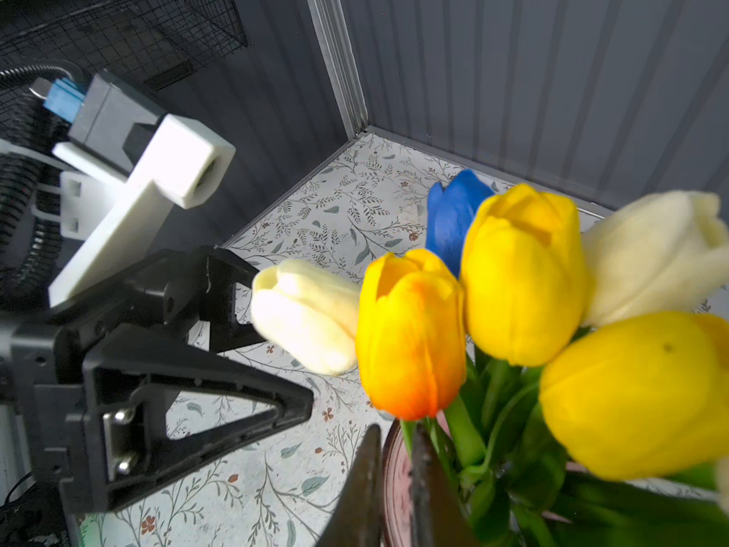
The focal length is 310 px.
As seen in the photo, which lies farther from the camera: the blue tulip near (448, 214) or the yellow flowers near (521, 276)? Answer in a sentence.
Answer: Comparing the yellow flowers near (521, 276) and the blue tulip near (448, 214), the more distant object is the blue tulip.
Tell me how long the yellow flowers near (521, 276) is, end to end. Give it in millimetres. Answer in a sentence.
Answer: Lengthwise, the yellow flowers near (521, 276) comes in at around 43 millimetres.
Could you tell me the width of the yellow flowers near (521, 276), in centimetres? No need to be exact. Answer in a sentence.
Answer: The yellow flowers near (521, 276) measures 3 centimetres across.
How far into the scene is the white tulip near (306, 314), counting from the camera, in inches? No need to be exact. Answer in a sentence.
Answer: The white tulip near (306, 314) is at a depth of 4 inches.
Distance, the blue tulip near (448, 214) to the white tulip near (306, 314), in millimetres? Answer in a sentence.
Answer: In the real scene, the blue tulip near (448, 214) and the white tulip near (306, 314) are separated by 56 millimetres, point to point.
